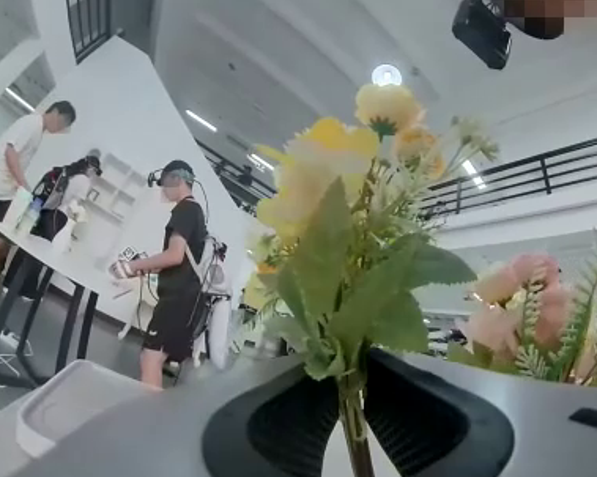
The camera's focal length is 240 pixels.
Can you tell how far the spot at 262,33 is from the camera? around 4.22 metres
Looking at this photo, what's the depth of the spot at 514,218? around 1.80 metres
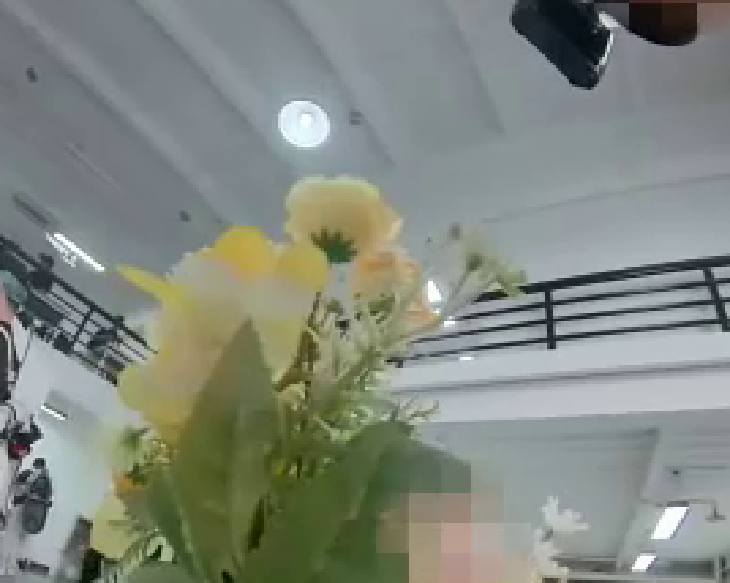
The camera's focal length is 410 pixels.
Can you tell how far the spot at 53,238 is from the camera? around 6.35 metres
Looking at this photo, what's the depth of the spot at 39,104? around 4.83 metres
